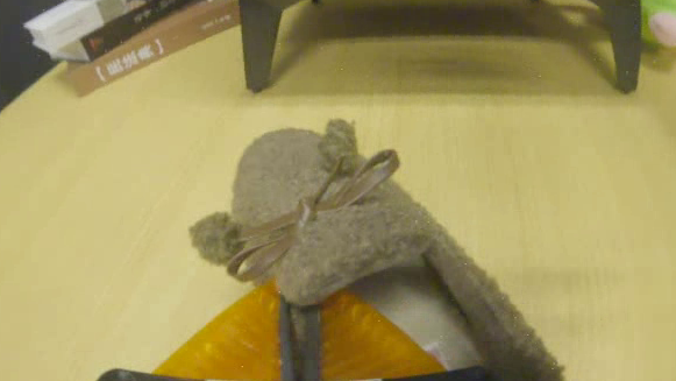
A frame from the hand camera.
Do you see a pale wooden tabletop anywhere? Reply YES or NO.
YES
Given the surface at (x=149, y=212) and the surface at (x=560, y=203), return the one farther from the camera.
the surface at (x=149, y=212)
